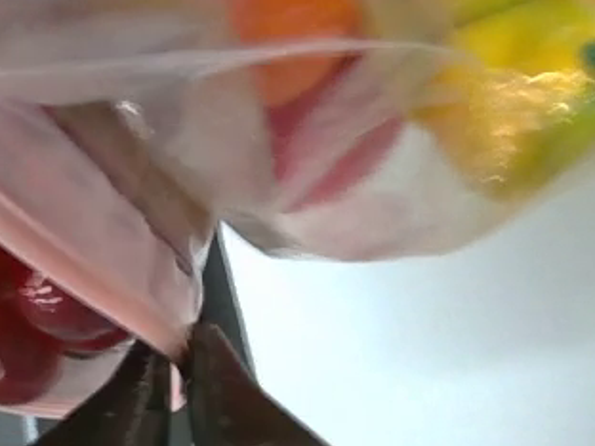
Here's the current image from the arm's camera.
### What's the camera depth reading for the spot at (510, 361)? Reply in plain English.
Roughly 11.2 inches from the viewpoint.

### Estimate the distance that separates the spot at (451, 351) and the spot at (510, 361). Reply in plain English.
Roughly 0.9 inches in a straight line.

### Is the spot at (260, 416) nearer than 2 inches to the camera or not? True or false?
false

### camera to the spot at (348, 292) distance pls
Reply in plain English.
It's 12.9 inches away.

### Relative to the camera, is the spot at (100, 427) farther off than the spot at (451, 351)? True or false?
false

